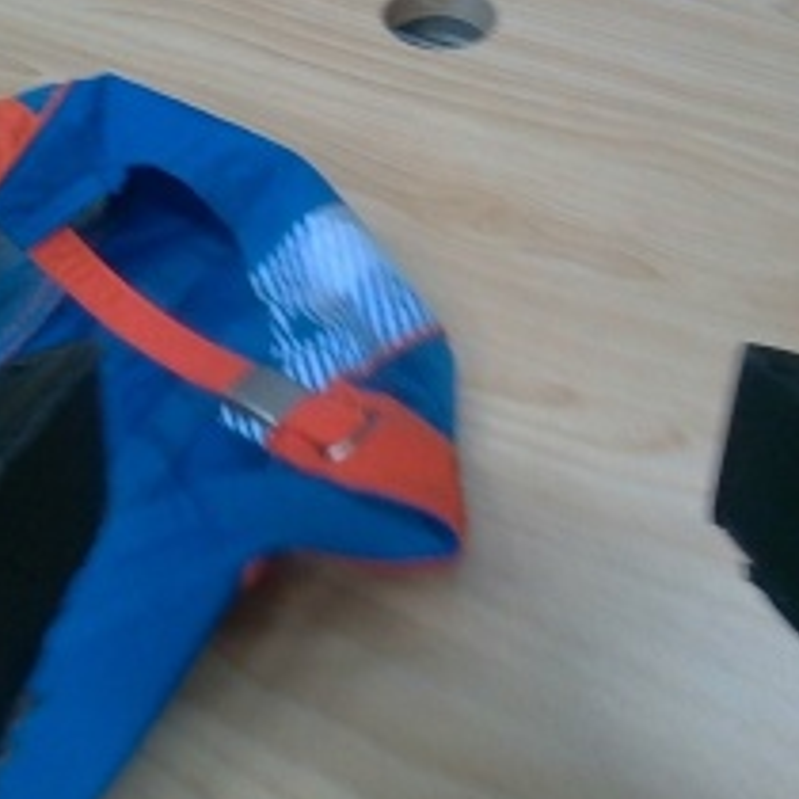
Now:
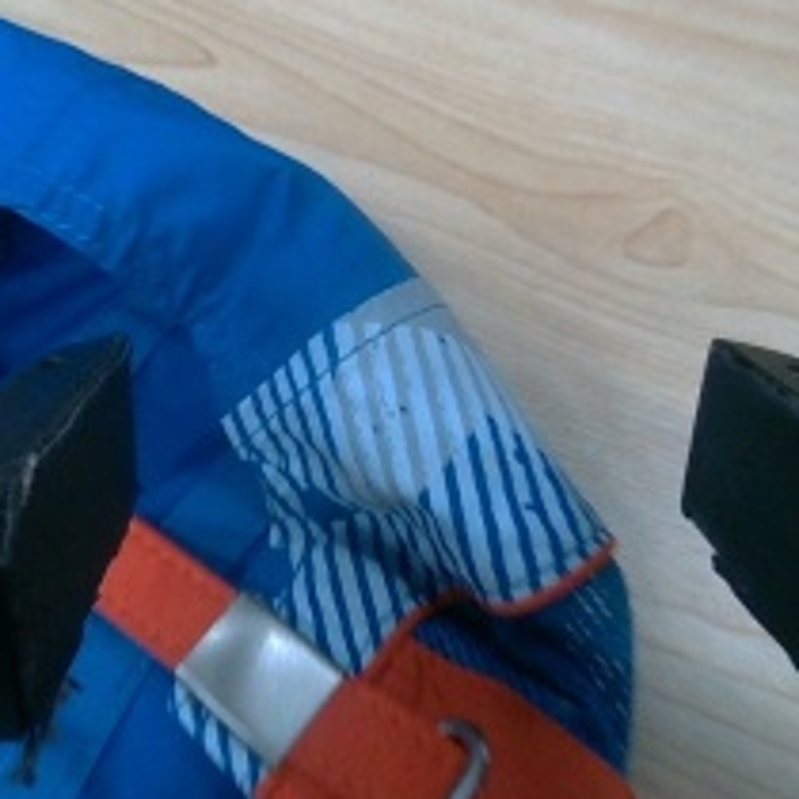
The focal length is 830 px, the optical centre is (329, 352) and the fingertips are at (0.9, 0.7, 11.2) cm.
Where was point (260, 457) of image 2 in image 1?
[268, 297]
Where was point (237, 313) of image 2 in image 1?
[261, 221]
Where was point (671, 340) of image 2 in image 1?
[496, 268]
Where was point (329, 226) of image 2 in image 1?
[305, 180]
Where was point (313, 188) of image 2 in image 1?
[299, 162]
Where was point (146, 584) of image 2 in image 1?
[207, 360]
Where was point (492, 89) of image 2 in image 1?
[402, 147]
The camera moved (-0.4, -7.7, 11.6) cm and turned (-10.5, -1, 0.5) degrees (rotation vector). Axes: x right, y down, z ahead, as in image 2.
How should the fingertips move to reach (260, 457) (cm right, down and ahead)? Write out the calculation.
Same point in image 1: (268, 297)
Lens distortion: small
Corrected for the turn = (268, 297) rotated by (10.5, 1, -0.5) degrees = (280, 141)
Disparity in y = 141 − 457 = -316 px
Pixels from centre = 141 − 352 = -211 px
Depth = (focal length × move down − pixels from centre × move ahead) ÷ disparity = (830 × (-7.7) − (-211) × 11.6) ÷ (-316) = (-6391 − (-2447.6)) ÷ (-316) = -3943.4 ÷ (-316) = 12.5 cm
Right of the camera = (x − centre x) × depth ÷ focal length = (260 − 329) × 12.5 ÷ 830 = -1.0 cm
Down from the camera = (y − centre y) × depth ÷ focal length = (457 − 352) × 12.5 ÷ 830 = 1.6 cm
Offset = (right, down, depth) − fingertips = (-1.0, 1.6, 12.5) − (0.9, 0.7, 11.2) = (-1.9, 0.9, 1.3) cm
Between the fingers? maybe
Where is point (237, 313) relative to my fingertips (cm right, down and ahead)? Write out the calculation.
Same point in image 1: (261, 221)
Lens distortion: small
Corrected for the turn = (261, 221) rotated by (10.5, 1, -0.5) degrees = (271, 59)
Disparity in y = 59 − 313 = -254 px
Pixels from centre = 59 − 352 = -293 px
Depth = (focal length × move down − pixels from centre × move ahead) ÷ disparity = (830 × (-7.7) − (-293) × 11.6) ÷ (-254) = (-6391 − (-3398.8)) ÷ (-254) = -2992.2 ÷ (-254) = 11.8 cm
Right of the camera = (x − centre x) × depth ÷ focal length = (237 − 329) × 11.8 ÷ 830 = -1.3 cm
Down from the camera = (y − centre y) × depth ÷ focal length = (313 − 352) × 11.8 ÷ 830 = -0.6 cm
Offset = (right, down, depth) − fingertips = (-1.3, -0.6, 11.8) − (0.9, 0.7, 11.2) = (-2.2, -1.3, 0.6) cm
Between the fingers? maybe
